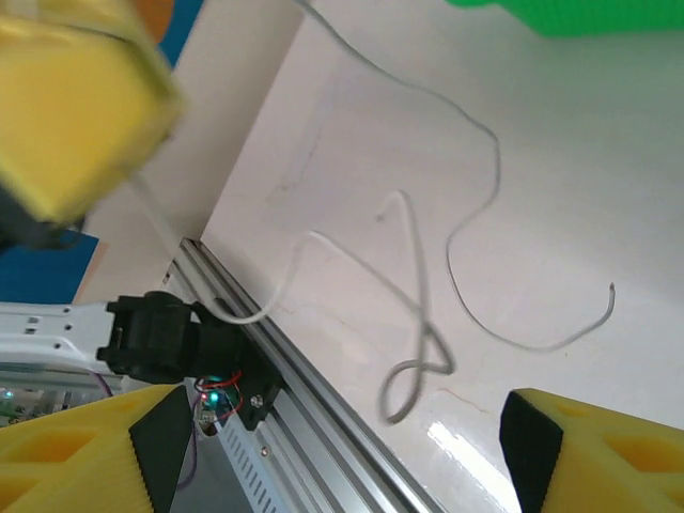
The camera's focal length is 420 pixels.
(1) How far are the surface at column 431, row 232 and the surface at column 528, row 103 from each other? A rough figure will do. Reply in plain English.
Solution: 12 cm
(2) Which one is more in the foreground, the surface at column 241, row 388 or the surface at column 422, row 419? Reply in plain English.
Solution: The surface at column 422, row 419, it seems.
(3) Compare the surface at column 431, row 232 with the surface at column 266, row 170: which one is closer to the camera? Reply in plain English.
Solution: The surface at column 431, row 232 is nearer.
(4) How far into the scene is the surface at column 528, row 103, counting from the camera? A rough figure will do. Reply in plain English.
Solution: Close to 32 cm.
(5) How far is the surface at column 241, row 388 located from the surface at column 422, row 419? A rough figure will do. Reply in plain English.
Solution: Estimated: 24 cm.
(6) Depth to the surface at column 162, row 16, please. A rough figure will do. Reply in plain English.
Solution: Estimated at 60 cm.
